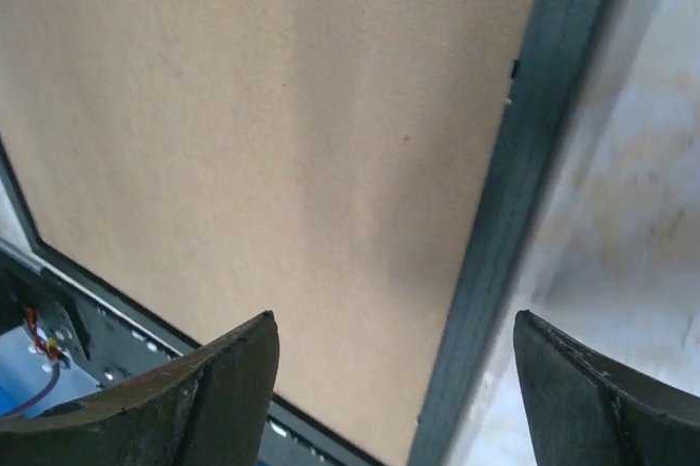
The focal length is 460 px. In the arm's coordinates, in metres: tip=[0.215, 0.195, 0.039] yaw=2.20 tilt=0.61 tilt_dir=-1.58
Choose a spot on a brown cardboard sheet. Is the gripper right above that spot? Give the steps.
Brown cardboard sheet: pixel (248, 139)
Where the gripper would land: (431, 282)
Gap right in the image: about -0.084 m
Gap up in the image: about 0.040 m
Image right, in the arm's axes = (cos(yaw), sin(yaw)) = (cos(2.20), sin(2.20)) = (-0.589, 0.808)
Image up, in the arm's axes = (-sin(yaw), cos(yaw)) = (-0.808, -0.589)
Move = gap right * image right + gap up * image up = -0.084 * (-0.589, 0.808) + 0.040 * (-0.808, -0.589) = (0.017, -0.091) m
New position = tip + move = (0.215, 0.195) + (0.017, -0.091) = (0.232, 0.104) m
Distance to move = sqrt(0.017^2 + (-0.091)^2) = 0.093 m
Lined up (within 0.02 m)? 0.093 >= 0.02, so no
